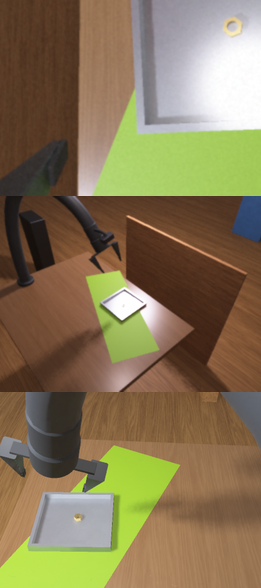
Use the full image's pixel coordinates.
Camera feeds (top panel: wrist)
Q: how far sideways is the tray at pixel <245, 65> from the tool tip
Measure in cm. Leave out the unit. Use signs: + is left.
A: -6.5
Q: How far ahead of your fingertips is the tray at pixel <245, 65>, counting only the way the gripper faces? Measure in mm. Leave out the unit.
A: 187
